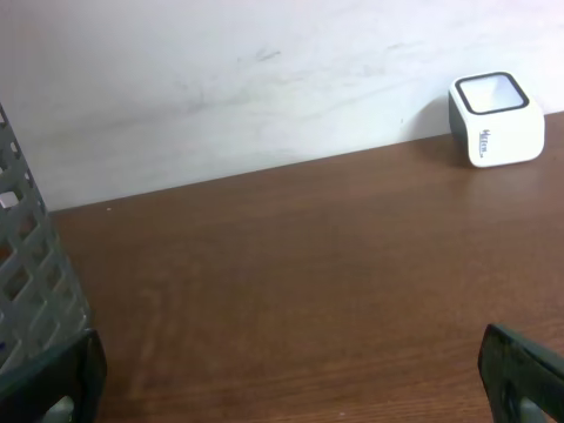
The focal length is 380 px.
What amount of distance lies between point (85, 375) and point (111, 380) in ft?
0.923

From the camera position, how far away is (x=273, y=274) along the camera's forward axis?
0.401 m

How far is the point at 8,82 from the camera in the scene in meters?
0.589

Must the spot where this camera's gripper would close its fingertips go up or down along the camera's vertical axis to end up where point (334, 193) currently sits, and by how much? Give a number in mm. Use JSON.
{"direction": "up", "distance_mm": 59}

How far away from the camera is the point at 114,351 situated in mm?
357

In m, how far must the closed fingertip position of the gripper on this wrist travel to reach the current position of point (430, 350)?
0.225

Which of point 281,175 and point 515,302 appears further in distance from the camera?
point 281,175

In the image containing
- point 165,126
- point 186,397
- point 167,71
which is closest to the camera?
point 186,397

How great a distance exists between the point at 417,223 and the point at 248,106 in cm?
32.1

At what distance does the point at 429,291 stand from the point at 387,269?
4.8cm

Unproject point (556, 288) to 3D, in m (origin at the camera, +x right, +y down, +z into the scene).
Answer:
(0.223, 0.063, 0.299)

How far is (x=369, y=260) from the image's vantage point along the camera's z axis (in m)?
0.383

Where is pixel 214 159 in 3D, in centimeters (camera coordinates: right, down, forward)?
(-11.2, -8.7, 64.0)

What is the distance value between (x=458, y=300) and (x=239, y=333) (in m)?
0.192

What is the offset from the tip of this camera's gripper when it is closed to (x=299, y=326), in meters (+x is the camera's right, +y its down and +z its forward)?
(0.013, 0.066, 0.237)

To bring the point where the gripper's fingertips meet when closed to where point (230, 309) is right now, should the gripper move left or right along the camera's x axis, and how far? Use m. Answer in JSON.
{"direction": "left", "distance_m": 0.052}

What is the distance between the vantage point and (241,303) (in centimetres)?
37.3

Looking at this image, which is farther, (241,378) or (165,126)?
(165,126)

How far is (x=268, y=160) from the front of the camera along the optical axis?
0.636 metres

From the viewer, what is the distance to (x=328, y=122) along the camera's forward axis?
60.1 centimetres

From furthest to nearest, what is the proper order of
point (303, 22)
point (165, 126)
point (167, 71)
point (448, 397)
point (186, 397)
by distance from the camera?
point (165, 126) → point (167, 71) → point (303, 22) → point (186, 397) → point (448, 397)

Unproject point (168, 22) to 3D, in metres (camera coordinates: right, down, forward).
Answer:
(-0.159, -0.265, 0.538)

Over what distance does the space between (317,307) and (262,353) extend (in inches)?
2.54

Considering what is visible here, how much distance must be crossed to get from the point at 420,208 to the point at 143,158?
1.473 ft

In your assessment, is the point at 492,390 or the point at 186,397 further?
the point at 186,397

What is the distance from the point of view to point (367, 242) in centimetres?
40.9

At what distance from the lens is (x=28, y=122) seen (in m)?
0.620
